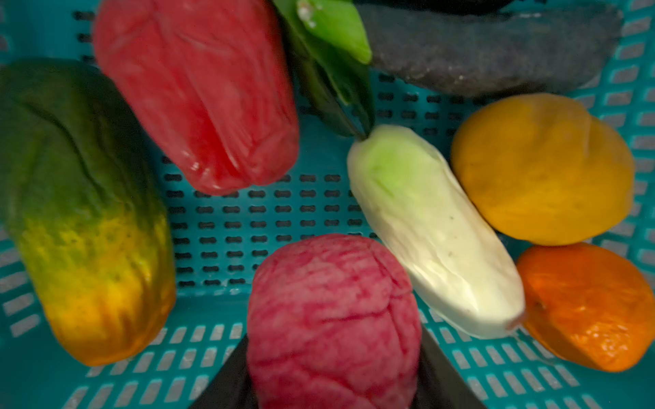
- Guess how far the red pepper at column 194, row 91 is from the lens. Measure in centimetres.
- 7.6 centimetres from the camera.
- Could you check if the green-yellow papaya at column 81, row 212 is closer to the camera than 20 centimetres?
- Yep.
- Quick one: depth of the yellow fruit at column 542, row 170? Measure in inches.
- Roughly 3.8 inches from the viewpoint.
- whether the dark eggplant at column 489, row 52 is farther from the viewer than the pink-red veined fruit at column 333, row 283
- Yep.
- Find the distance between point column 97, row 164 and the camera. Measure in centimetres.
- It's about 9.0 centimetres away.
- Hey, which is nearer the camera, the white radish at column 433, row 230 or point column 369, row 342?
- It looks like point column 369, row 342 is nearer.
